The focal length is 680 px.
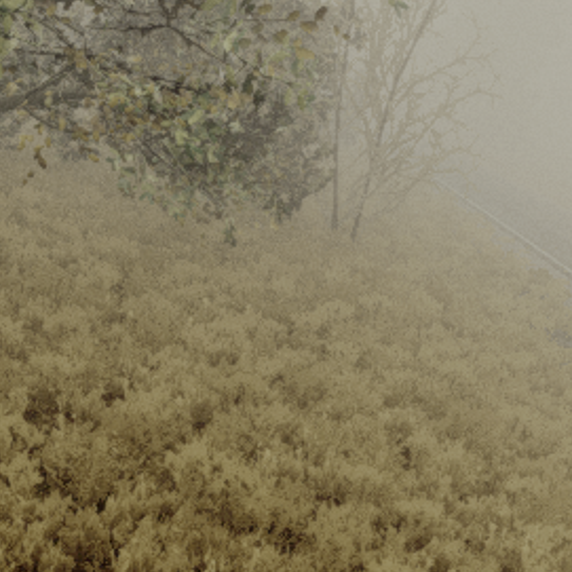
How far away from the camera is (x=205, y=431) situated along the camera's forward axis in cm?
645

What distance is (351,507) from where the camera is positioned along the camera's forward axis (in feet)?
19.7

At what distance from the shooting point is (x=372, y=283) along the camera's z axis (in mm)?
12810

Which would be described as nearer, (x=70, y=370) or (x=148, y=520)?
(x=148, y=520)

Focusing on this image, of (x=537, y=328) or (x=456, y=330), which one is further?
(x=537, y=328)

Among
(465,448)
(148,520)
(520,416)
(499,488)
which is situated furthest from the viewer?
(520,416)

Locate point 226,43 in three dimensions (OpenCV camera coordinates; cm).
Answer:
(-47, -206, 649)

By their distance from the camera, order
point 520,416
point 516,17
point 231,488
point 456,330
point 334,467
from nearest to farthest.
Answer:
point 231,488, point 334,467, point 520,416, point 456,330, point 516,17

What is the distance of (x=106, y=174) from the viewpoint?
16489 mm

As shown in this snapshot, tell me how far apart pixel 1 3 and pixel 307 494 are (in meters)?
5.13

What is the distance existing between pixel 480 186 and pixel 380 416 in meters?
26.8

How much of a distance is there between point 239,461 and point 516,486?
10.2 feet

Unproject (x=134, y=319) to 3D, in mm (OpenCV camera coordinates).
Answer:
(-2021, 542, 9564)

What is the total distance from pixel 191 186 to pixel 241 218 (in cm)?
437

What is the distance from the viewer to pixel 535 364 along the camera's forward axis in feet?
35.8

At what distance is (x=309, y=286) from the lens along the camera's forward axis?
463 inches

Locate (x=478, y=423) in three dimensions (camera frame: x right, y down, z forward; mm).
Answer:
(2529, 1814, 8443)

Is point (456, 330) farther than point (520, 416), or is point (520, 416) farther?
point (456, 330)

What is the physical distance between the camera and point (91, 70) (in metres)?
7.06

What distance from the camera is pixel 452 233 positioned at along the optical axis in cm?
1987

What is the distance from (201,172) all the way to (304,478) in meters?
5.35

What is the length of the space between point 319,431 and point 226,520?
5.28 ft
